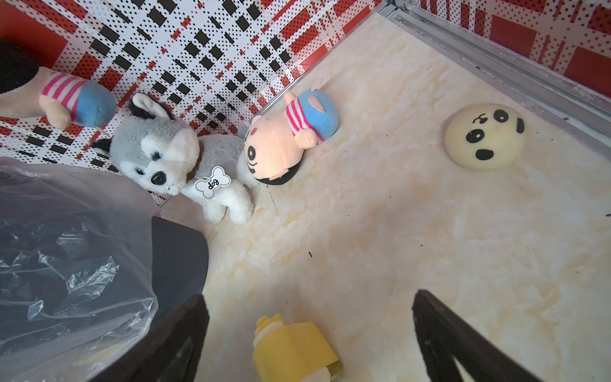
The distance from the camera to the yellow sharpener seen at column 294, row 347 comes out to 21.4 cm.
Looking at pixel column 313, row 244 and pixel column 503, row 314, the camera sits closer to pixel column 503, row 314.
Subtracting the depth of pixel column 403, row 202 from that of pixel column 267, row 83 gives 27.3 cm.
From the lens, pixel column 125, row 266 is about 28.7 cm away.
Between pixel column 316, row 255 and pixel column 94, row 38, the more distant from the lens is pixel column 94, row 38.
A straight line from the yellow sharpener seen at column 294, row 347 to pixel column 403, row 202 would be 20.1 cm long.
